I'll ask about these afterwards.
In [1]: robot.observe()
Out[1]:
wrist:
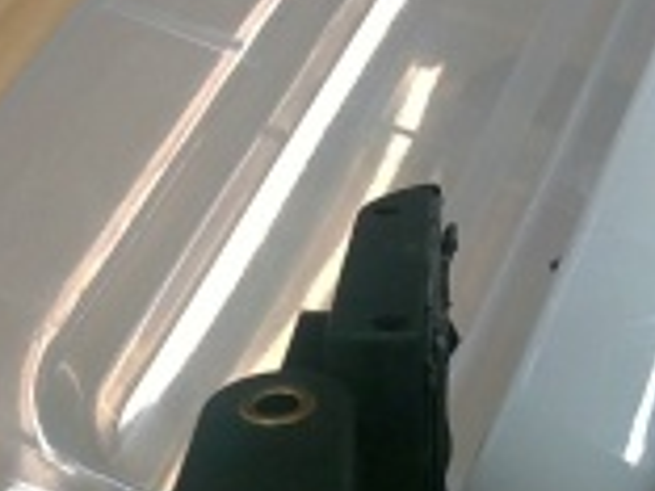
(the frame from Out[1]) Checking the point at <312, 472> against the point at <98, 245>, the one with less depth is the point at <312, 472>.
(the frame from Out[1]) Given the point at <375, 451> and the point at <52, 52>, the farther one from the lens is the point at <52, 52>.
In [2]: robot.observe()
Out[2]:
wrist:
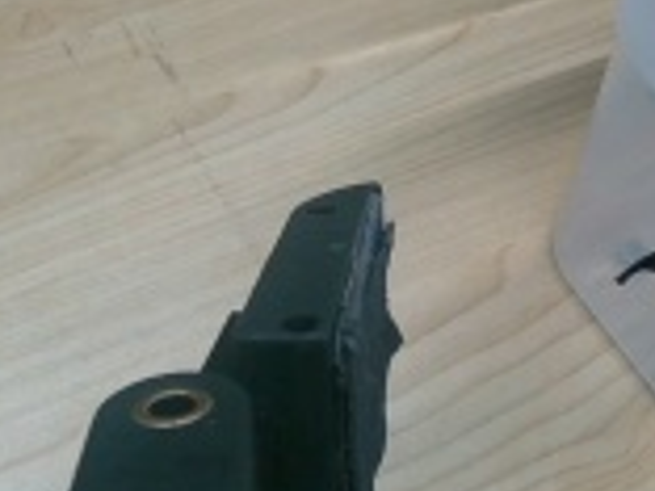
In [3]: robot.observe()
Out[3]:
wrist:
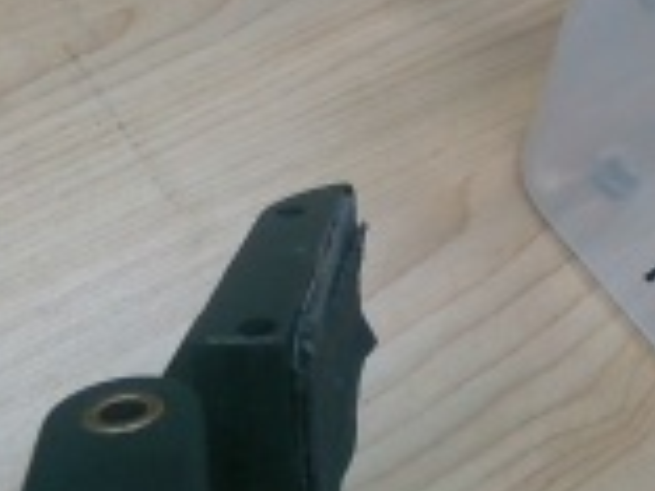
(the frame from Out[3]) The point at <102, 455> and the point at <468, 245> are 0.174 meters apart.
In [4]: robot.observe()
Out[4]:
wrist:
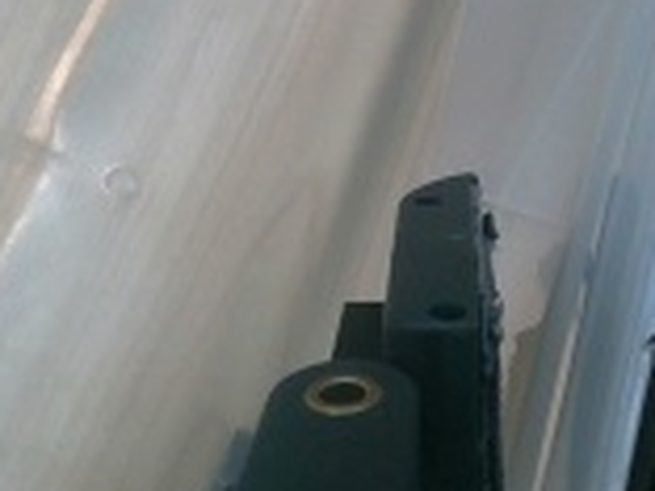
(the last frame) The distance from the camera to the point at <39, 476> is 0.163 meters.
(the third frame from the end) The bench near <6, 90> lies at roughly 0.317 meters from the camera.
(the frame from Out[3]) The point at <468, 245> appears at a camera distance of 0.237 meters.
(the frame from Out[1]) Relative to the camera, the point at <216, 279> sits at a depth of 0.329 meters.
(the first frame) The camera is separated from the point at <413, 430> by 0.086 meters.
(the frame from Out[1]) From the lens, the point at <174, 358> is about 0.318 meters away.
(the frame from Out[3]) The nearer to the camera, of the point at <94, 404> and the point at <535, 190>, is the point at <94, 404>.
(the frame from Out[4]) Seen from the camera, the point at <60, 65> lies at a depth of 0.187 meters.
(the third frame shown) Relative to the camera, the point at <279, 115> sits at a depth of 0.257 meters.
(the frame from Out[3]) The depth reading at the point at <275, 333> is 0.083 meters.
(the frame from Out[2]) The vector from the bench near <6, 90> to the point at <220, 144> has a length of 0.072 meters.
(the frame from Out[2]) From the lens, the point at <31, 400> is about 0.251 meters away.
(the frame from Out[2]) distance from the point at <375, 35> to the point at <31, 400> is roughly 0.176 meters
